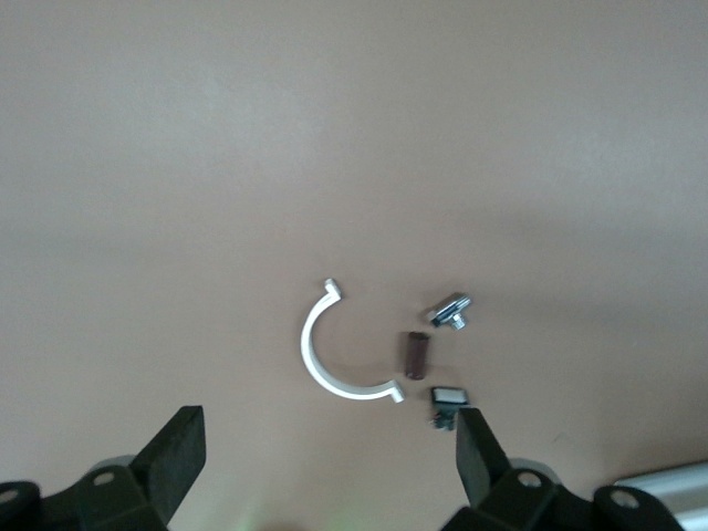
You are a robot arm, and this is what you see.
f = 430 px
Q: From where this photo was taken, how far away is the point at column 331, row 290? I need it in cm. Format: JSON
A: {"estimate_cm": 56.9}
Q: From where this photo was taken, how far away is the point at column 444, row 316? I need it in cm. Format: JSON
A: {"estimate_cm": 57.3}
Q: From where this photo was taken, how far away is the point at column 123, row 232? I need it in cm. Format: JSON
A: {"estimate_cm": 58.6}
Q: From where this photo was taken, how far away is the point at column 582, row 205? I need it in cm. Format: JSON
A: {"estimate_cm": 54.8}
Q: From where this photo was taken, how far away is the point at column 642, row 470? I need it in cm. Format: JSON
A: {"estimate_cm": 63.6}
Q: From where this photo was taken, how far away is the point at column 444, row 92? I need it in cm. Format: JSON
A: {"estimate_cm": 52.4}
